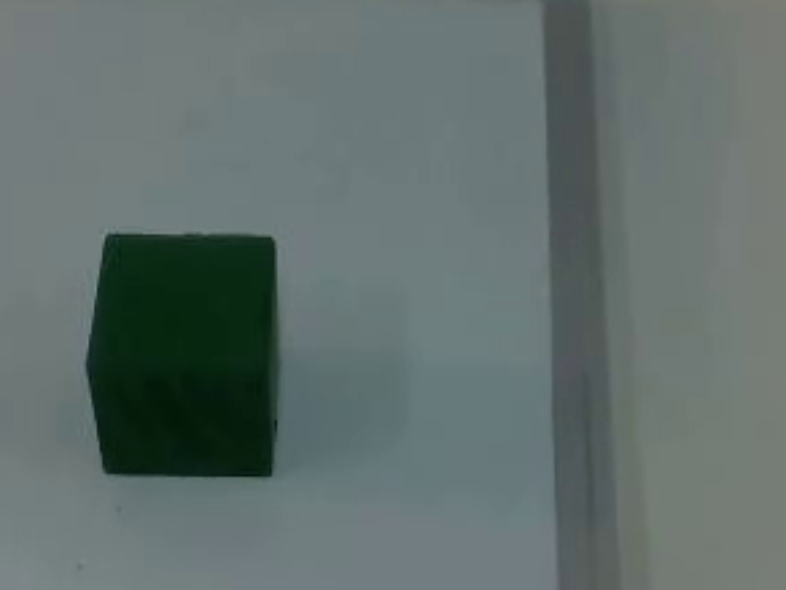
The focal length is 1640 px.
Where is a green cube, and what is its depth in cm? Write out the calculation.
Position in the image: (187, 303)
Edge pixels: (181, 235), (181, 475)
Apparent span = 475 − 235 = 240 px
Physical span ≈ 6.8 cm
Depth = focal length × physical span ÷ apparent span = 1640 × 6.8 ÷ 240 = 46.5 cm
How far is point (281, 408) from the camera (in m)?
0.49
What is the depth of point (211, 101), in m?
0.58
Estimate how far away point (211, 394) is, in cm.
44.0
